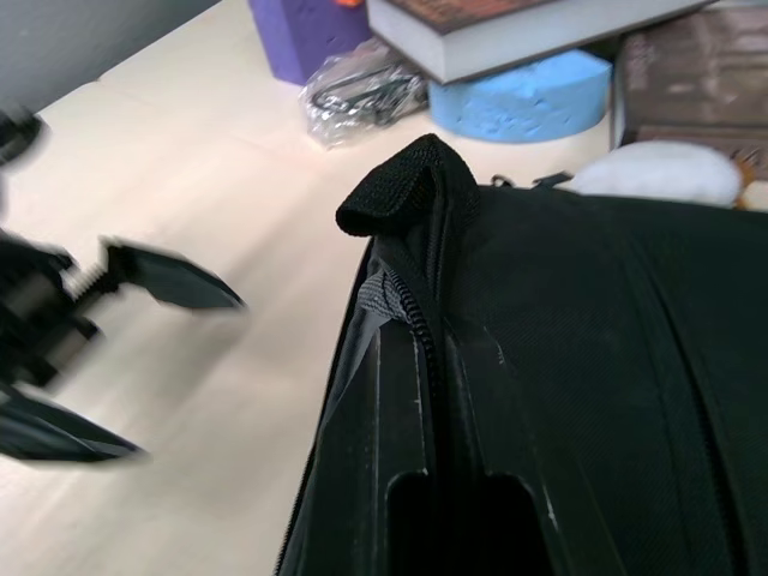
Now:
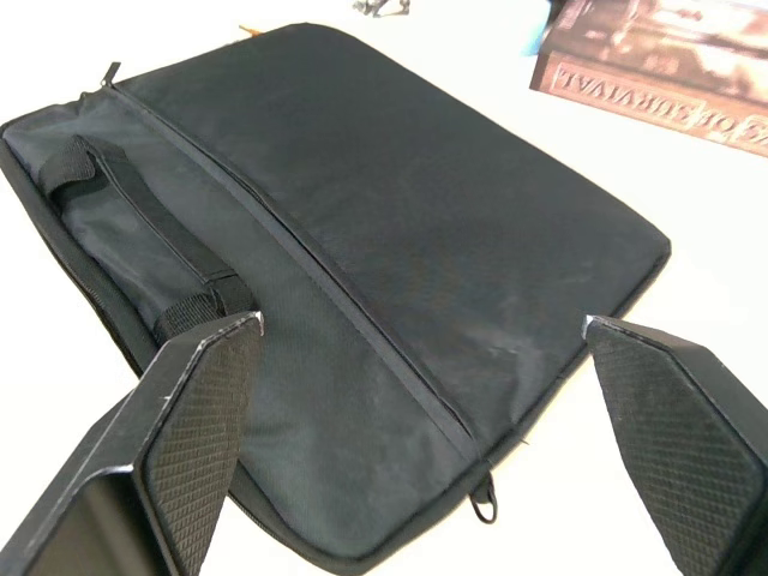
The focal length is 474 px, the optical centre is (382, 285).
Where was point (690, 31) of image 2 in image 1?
out of view
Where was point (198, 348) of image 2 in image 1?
on the gripper
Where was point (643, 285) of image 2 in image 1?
out of view
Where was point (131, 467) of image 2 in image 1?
on the gripper
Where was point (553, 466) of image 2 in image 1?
out of view
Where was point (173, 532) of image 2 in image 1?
on the gripper
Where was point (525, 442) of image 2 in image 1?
out of view
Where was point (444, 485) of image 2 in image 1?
out of view
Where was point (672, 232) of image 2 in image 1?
out of view
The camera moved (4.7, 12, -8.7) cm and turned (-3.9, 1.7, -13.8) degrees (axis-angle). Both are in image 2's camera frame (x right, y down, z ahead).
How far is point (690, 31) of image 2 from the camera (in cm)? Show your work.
In image 1: out of view, so can't triangulate
Depth by eye ≈ 44.4 cm
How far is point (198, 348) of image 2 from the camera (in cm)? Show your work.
In image 1: it moves with the camera, so can't triangulate
Depth by eye ≈ 7.5 cm
